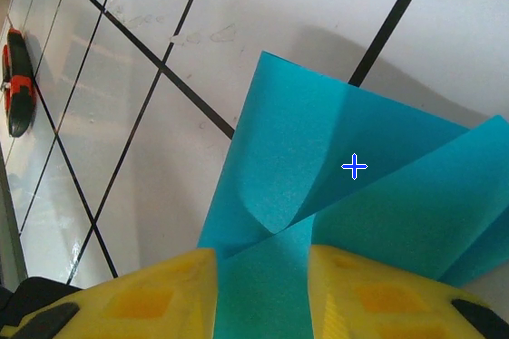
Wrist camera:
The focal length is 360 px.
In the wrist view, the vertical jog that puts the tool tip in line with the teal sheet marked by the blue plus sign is 26mm up.
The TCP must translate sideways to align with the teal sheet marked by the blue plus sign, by 23mm right.
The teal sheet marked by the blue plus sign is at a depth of 88mm.
